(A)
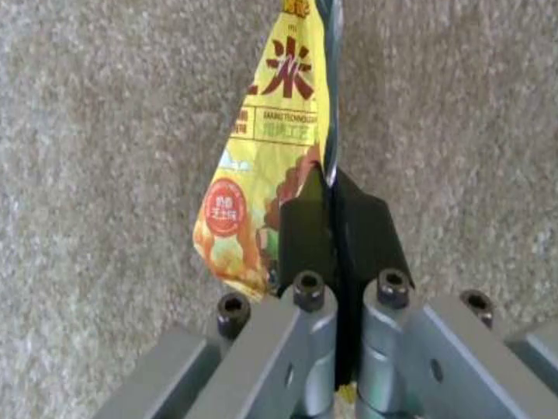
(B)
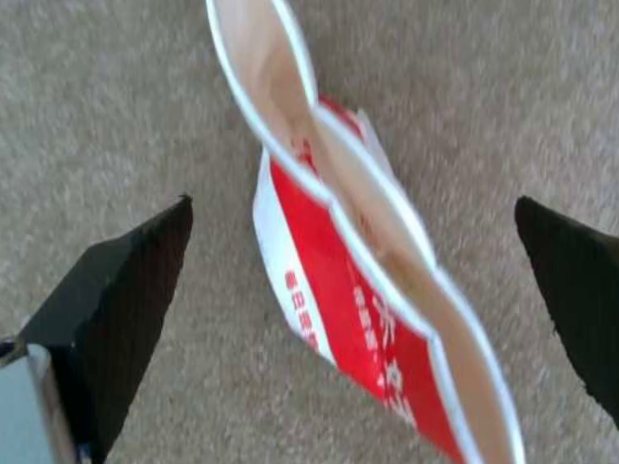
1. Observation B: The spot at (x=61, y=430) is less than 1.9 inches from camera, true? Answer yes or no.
no
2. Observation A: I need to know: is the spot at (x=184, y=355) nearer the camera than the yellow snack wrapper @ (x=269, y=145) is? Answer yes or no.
yes
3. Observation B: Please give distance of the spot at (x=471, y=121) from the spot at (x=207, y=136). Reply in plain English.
roughly 6.0 inches
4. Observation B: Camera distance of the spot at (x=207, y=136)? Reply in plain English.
Maybe 8.7 inches.
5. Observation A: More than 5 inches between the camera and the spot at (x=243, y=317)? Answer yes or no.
no
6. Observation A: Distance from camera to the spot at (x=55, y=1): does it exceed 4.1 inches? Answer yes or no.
yes
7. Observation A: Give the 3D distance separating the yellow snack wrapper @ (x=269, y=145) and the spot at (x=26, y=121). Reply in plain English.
It comes to 6.7 inches.
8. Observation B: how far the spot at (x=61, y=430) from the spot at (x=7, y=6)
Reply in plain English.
~9.2 inches
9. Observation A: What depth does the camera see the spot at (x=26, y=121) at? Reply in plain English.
About 8.8 inches.
